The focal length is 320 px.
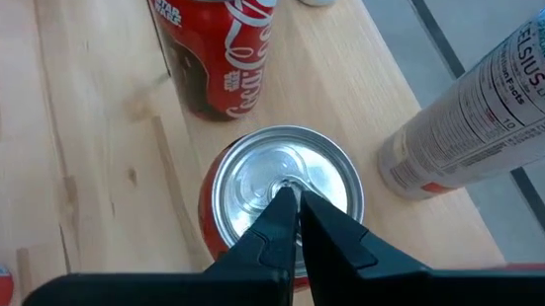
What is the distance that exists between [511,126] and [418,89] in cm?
151.7

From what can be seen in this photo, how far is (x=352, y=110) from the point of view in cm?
26.7

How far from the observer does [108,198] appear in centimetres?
36.1

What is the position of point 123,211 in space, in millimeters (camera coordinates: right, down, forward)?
(-167, 66, 358)

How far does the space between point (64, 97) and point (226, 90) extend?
301 mm

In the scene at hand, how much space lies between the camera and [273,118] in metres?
0.256

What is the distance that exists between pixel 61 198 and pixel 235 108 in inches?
10.19

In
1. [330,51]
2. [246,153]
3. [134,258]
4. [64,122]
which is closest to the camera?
[246,153]

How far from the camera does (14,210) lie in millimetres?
344

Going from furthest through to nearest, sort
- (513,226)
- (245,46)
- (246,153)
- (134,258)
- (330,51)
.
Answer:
(513,226) > (134,258) > (330,51) > (245,46) > (246,153)

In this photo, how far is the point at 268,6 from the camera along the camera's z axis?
0.506ft

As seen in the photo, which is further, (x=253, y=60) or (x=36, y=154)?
(x=36, y=154)

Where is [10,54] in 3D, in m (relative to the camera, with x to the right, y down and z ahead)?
(-0.332, -0.125, 0.403)

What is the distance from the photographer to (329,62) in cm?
28.0

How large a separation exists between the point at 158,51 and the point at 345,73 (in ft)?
0.896

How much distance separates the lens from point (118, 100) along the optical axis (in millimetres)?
401

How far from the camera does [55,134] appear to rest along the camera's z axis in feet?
1.237

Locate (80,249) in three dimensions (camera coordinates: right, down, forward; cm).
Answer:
(-20.5, 10.3, 34.0)

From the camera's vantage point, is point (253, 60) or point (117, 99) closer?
point (253, 60)

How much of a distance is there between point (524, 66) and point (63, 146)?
16.73 inches

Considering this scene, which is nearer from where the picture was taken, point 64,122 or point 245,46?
point 245,46

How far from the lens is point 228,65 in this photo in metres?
0.173

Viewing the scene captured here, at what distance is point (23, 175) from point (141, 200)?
0.135 metres
